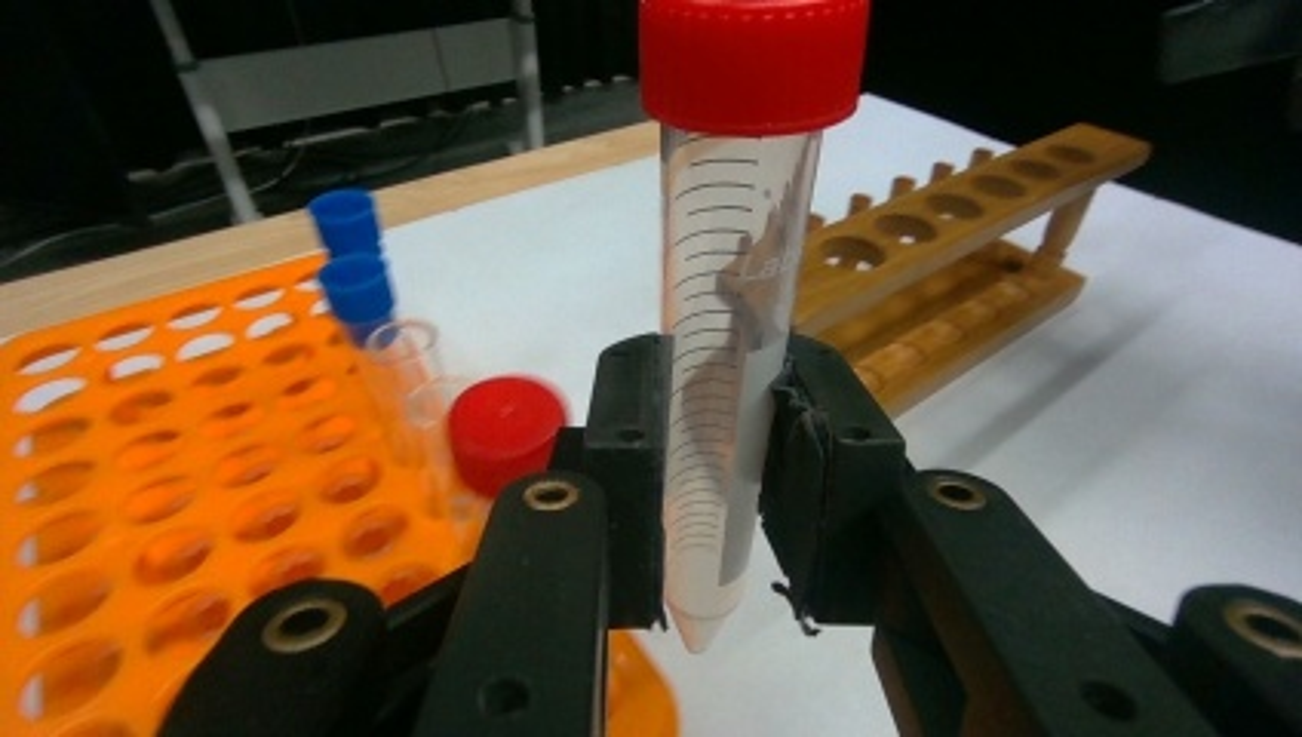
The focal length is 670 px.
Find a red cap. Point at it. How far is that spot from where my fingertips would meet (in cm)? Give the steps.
Where the fingertips would meet: at (712, 408), depth ≈ 11.2 cm
Red cap: at (508, 413), depth ≈ 11.1 cm
Ahead = object depth − fingertip depth = 11.1 − 11.2 = -0.1 cm
Right of the fingertips ≈ -3.4 cm
Down from the fingertips ≈ 0.1 cm
Straight-line distance = √(ahead² + right² + down²) = √((-0.1)² + (-3.4)² + 0.1²) = 3.4 cm
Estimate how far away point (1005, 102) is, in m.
1.01
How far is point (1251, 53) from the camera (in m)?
0.23
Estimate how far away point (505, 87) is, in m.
2.19
